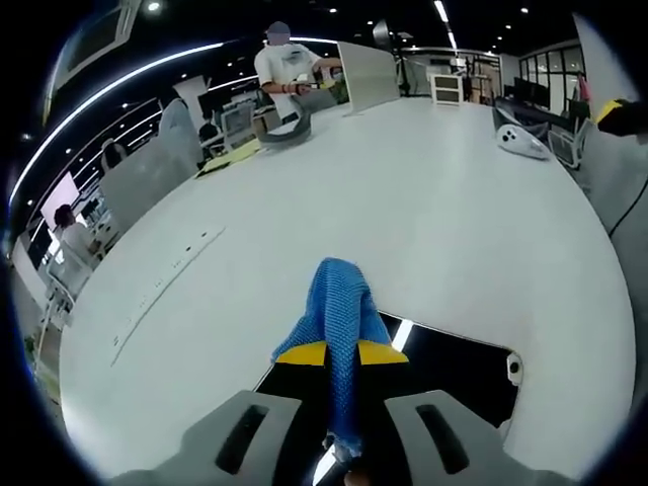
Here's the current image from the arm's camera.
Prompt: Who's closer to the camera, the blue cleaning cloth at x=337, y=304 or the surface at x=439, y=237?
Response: The blue cleaning cloth at x=337, y=304.

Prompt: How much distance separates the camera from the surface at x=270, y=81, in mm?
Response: Approx. 1029 millimetres.

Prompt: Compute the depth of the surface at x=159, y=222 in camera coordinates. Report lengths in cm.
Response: Approx. 41.5 centimetres.

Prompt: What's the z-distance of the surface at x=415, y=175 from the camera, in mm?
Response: Approx. 285 millimetres.

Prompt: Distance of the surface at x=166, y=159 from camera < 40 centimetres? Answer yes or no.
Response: No.

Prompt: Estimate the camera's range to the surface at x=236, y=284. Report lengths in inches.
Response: Approx. 7.8 inches.

